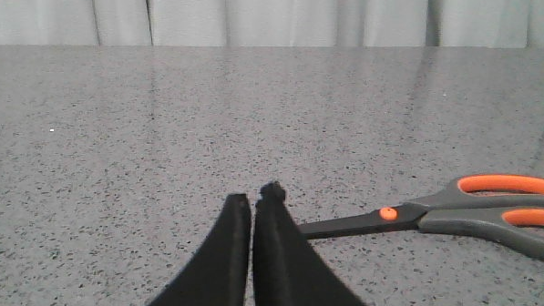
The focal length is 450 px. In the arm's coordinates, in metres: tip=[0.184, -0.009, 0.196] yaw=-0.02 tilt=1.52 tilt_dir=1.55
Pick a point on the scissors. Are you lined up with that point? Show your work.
Scissors: pixel (488, 207)
Where the gripper would land, going straight down: below the picture
Gap right in the picture: about 0.149 m
Gap up in the picture: about 0.137 m
Picture right, in the arm's axes = (cos(yaw), sin(yaw)) = (cos(-0.02), sin(-0.02)) = (1.000, -0.020)
Picture up, in the arm's axes = (-sin(yaw), cos(yaw)) = (0.020, 1.000)
Move = gap right * picture right + gap up * picture up = 0.149 * (1.000, -0.020) + 0.137 * (0.020, 1.000) = (0.152, 0.134) m
Target = tip + move = (0.184, -0.009) + (0.152, 0.134) = (0.336, 0.125) m
Length of the move = sqrt(0.152^2 + 0.134^2) = 0.203 m
Lined up (within 0.02 m)? 0.203 >= 0.02, so no
